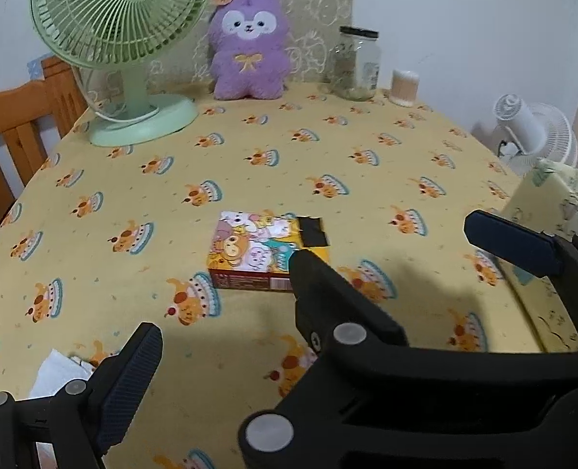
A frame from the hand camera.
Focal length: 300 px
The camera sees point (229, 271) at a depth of 17.2 cm.
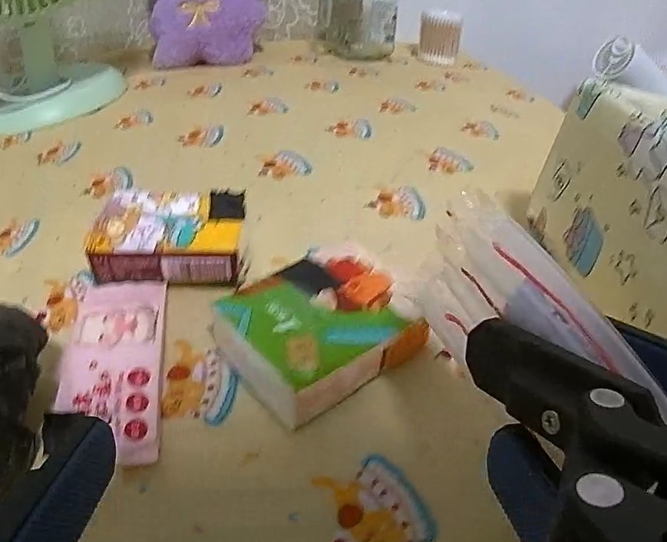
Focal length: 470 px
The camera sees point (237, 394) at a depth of 17.0 cm.
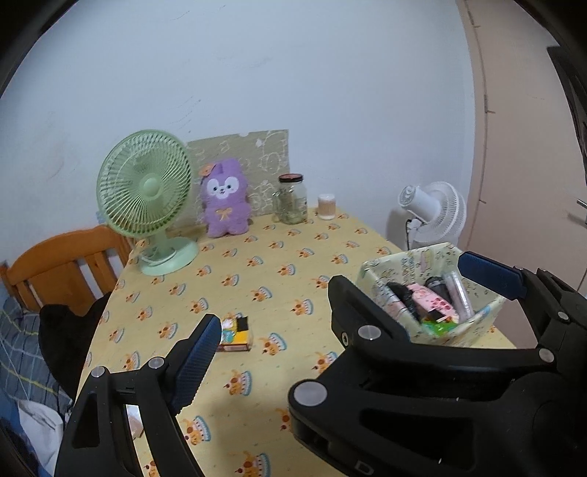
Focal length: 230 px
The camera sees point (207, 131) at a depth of 55.9 cm.
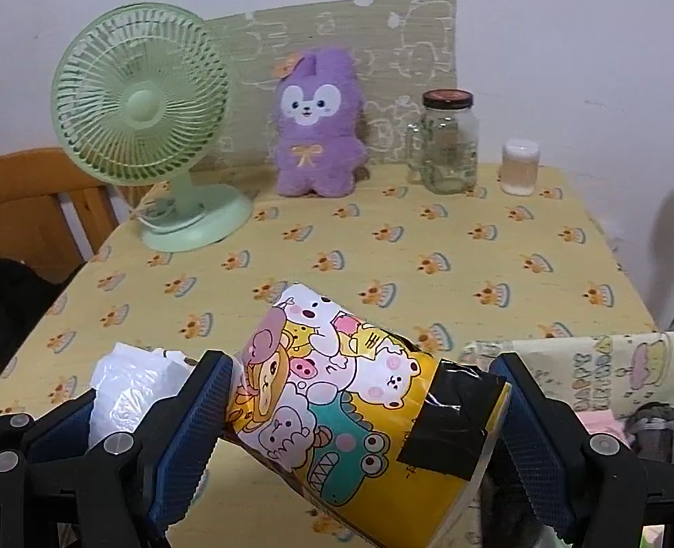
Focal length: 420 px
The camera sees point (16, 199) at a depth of 80.5 cm.
